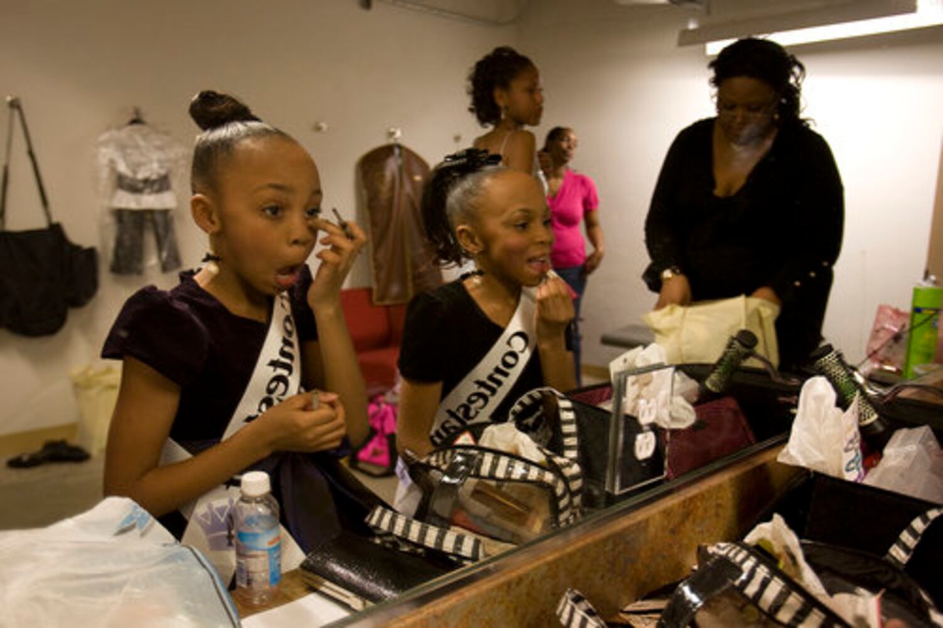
Am I right that the plastic water bottle at (257, 541) is wider than 4.9 cm?
(a) No
(b) Yes
=> (b)
I'd like the real length of the plastic water bottle at (257, 541), please.
(a) 8 cm
(b) 30 cm
(c) 19 cm
(d) 13 cm
=> (c)
Looking at this photo, what's the depth of the plastic water bottle at (257, 541)?
(a) 540 cm
(b) 147 cm
(c) 282 cm
(d) 77 cm
=> (b)
